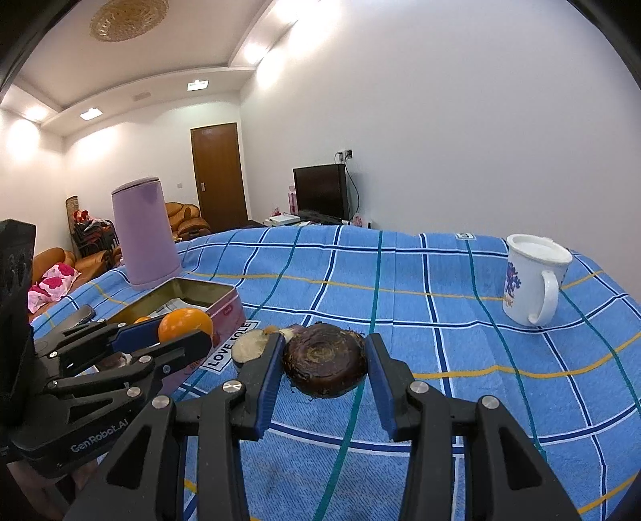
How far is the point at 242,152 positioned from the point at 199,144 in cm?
83.3

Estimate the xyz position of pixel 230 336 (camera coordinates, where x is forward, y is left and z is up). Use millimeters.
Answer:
(282, 114, -74)

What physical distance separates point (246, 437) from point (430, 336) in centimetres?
23.2

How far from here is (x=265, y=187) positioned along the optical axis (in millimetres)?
3420

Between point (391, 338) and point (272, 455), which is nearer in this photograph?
point (272, 455)

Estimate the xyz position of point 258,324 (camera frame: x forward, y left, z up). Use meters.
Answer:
(0.299, 0.082, -0.060)

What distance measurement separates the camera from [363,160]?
1.670 meters

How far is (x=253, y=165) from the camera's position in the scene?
3.645m

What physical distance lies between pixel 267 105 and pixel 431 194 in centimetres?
271.3

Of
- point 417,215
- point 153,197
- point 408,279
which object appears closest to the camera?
point 408,279

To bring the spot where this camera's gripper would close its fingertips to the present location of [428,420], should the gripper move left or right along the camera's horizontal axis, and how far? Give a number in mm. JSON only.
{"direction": "right", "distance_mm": 30}

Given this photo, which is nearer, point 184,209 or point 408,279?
point 408,279

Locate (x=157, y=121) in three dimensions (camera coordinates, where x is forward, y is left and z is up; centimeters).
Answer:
(292.3, 291.4, 270.2)

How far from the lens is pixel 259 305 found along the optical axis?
1.118ft

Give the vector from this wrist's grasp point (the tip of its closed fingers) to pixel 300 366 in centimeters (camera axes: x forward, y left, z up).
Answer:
(-2.6, 1.1, -0.3)

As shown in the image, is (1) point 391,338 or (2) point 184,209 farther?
(2) point 184,209

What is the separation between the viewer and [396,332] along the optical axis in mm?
262

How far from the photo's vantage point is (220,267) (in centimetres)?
46.2

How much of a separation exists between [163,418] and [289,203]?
275.3 centimetres

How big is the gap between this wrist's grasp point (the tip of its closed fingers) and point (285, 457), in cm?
9.7

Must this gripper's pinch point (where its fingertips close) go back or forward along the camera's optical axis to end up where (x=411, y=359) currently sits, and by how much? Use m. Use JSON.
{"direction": "forward", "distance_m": 0.090}

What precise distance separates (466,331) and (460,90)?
133.6 cm

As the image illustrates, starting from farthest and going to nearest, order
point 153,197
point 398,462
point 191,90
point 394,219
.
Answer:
point 191,90 → point 394,219 → point 153,197 → point 398,462

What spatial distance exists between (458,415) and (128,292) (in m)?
0.591

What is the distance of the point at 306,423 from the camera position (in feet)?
0.552

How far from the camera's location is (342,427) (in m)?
0.163

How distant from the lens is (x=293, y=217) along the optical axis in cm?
241.3
